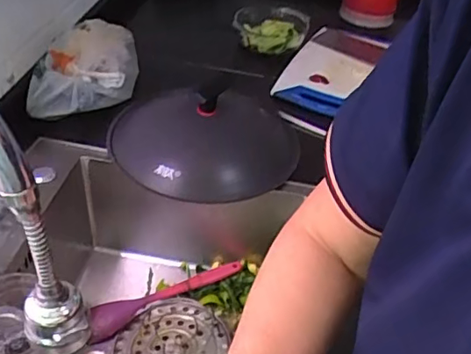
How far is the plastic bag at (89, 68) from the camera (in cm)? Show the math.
Opposite edges: (33, 70), (139, 70)
True size ≈ 17.1 cm
Size in pixels = 139 − 33 = 106 px
Focal length ≈ 540 px
Depth = focal length × true size / size in pixels = 540 × 17.1 / 106 = 87.1 cm
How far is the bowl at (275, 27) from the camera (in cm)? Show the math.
Opposite edges: (232, 26), (307, 32)
True size ≈ 15.3 cm
Size in pixels = √((307 − 232)² + (32 − 26)²) = 75 px
Depth = focal length × true size / size in pixels = 540 × 15.3 / 75 = 110.2 cm
